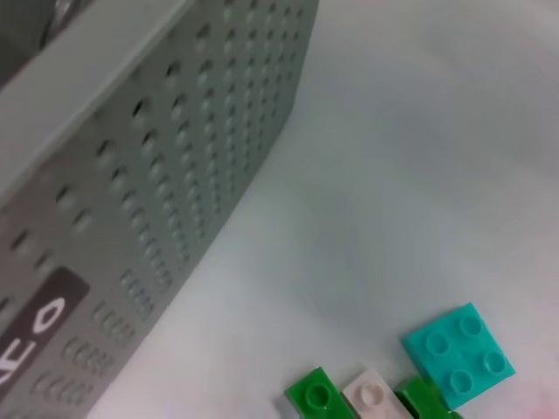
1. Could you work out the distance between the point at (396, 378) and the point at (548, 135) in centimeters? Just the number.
13.7
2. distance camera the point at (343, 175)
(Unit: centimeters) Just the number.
23.6
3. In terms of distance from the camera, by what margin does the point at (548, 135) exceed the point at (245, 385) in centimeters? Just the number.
5.1
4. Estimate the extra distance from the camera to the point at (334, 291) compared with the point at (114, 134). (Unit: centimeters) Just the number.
12.7
